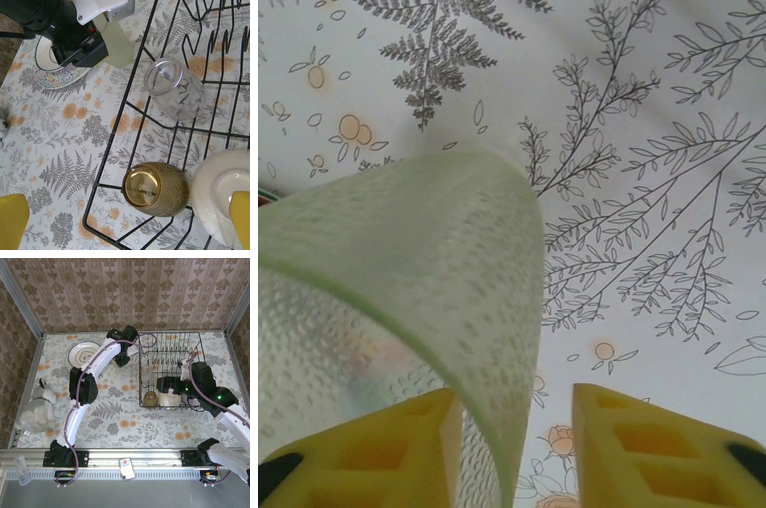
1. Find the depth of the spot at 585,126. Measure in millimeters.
148 mm
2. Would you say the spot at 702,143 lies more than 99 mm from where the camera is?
Yes
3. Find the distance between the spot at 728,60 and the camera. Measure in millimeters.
129 mm
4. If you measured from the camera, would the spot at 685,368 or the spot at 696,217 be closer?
The spot at 696,217
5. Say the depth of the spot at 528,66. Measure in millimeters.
147 mm
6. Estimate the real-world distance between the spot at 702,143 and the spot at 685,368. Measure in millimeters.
91 mm
